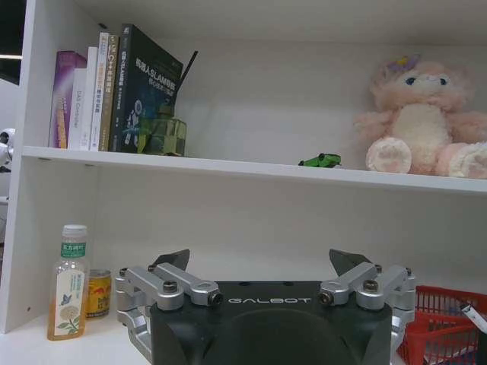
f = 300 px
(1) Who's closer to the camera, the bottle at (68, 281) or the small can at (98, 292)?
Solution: the bottle
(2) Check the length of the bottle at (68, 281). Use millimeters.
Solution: 209 millimeters
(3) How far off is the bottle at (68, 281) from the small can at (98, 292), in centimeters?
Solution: 10.1 centimeters
